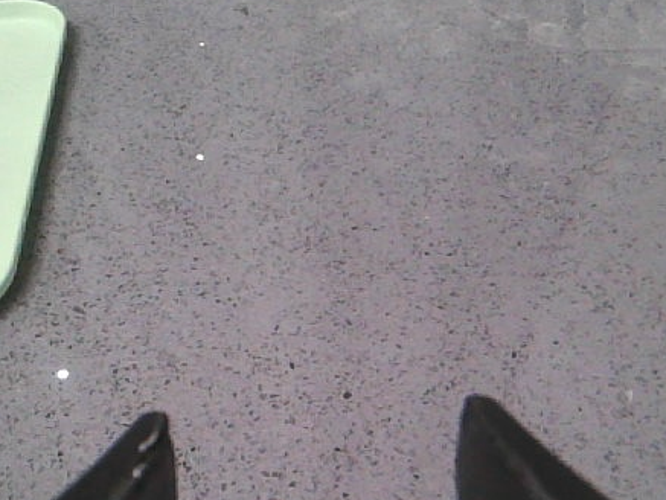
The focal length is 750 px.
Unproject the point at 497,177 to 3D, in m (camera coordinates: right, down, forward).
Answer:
(0.086, -0.038, 0.398)

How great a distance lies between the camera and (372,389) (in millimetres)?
307

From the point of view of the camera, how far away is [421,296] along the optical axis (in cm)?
34.2

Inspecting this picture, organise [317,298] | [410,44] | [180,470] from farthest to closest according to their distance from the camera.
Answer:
1. [410,44]
2. [317,298]
3. [180,470]

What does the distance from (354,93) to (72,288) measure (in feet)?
0.66

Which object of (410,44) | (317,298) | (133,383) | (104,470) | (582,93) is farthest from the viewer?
(410,44)

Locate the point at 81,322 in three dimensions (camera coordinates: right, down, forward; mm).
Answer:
(-111, 32, 327)

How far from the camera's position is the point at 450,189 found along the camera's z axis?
39.1 centimetres

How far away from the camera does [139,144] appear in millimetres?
411

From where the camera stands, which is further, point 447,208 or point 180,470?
point 447,208

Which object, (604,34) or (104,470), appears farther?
(604,34)

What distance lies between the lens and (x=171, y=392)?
0.30 meters

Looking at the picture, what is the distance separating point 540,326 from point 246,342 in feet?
0.42

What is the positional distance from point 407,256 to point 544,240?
2.68 inches

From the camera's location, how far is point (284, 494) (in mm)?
276

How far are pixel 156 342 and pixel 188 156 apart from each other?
0.12 metres

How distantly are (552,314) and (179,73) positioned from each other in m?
0.26

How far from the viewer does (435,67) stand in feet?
1.53

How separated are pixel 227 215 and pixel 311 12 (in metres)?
0.20

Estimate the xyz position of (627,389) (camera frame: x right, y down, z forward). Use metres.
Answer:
(0.120, 0.057, 0.311)

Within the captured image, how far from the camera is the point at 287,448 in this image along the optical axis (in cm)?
28.8

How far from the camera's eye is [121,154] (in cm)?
40.5
